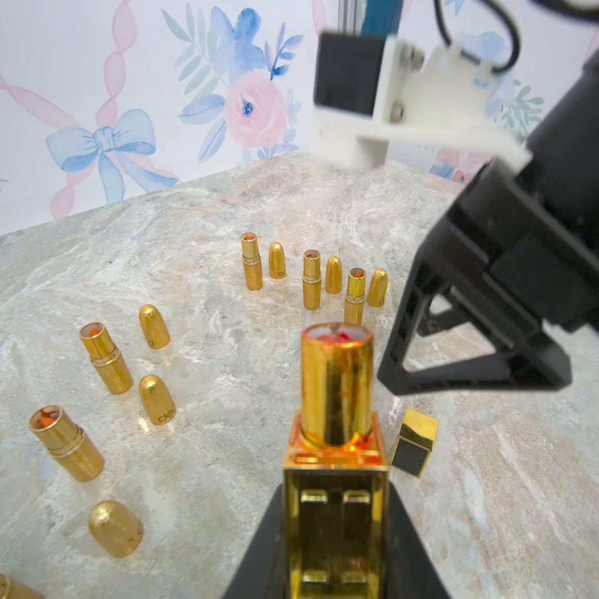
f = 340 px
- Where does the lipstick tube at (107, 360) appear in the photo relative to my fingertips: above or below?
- In the photo, the lipstick tube at (107, 360) is above the fingertips.
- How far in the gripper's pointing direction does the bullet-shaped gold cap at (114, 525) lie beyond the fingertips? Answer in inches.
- 1.9 in ahead.
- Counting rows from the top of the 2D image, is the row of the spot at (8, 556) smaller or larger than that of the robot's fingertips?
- The row number is larger for the spot at (8, 556).
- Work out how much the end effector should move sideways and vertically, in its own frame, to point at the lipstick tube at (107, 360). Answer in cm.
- Go 17.3 cm left and 6.4 cm down.
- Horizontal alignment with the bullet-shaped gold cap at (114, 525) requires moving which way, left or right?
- Pretty sure it's left.
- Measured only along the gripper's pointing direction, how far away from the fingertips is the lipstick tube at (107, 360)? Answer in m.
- Roughly 0.147 m.
